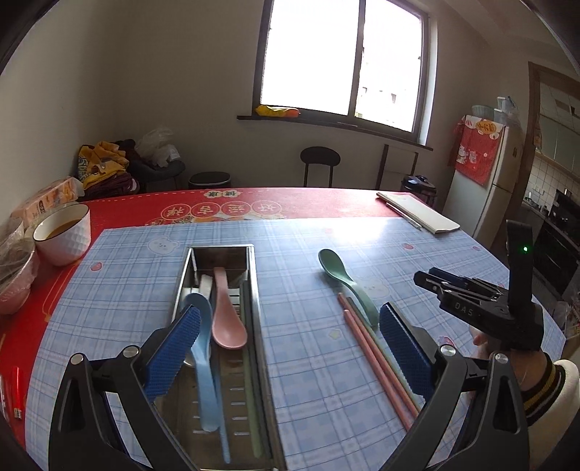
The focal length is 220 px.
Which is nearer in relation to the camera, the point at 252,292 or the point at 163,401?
the point at 163,401

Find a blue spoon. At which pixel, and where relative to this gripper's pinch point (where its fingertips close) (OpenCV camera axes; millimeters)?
(204, 361), offset (-76, 76, 43)

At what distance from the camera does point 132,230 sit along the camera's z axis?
382 millimetres

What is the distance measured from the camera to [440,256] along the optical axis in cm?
40.7

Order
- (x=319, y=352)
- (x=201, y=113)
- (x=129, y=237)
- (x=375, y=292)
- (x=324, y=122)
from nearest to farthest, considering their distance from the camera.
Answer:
(x=319, y=352), (x=375, y=292), (x=129, y=237), (x=201, y=113), (x=324, y=122)

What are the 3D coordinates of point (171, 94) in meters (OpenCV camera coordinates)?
(-0.643, -0.808, 0.908)

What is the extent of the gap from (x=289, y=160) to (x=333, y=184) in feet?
1.164

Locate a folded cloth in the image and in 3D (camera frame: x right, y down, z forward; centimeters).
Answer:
(416, 212), at (38.5, -8.7, 59.0)

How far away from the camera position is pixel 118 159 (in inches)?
27.59

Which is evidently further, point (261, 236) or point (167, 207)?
point (167, 207)

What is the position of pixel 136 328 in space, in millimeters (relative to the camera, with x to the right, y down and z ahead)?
(-183, 104, 208)

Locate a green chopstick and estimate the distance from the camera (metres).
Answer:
[247,380], 0.184 metres

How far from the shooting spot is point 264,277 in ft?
1.040

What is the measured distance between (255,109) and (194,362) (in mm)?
1293

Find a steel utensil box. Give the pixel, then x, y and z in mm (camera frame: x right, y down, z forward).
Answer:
(255, 289), at (-36, 53, 241)

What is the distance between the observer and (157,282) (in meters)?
0.278

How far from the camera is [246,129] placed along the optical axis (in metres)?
1.145

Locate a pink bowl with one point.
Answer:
[15,286]

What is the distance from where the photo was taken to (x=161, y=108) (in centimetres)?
92.9

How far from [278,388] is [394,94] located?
194.0 centimetres

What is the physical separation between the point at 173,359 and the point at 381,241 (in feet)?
1.438

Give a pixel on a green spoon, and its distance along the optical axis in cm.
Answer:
(336, 271), 32.6 cm

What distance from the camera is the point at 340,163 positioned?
4.593ft
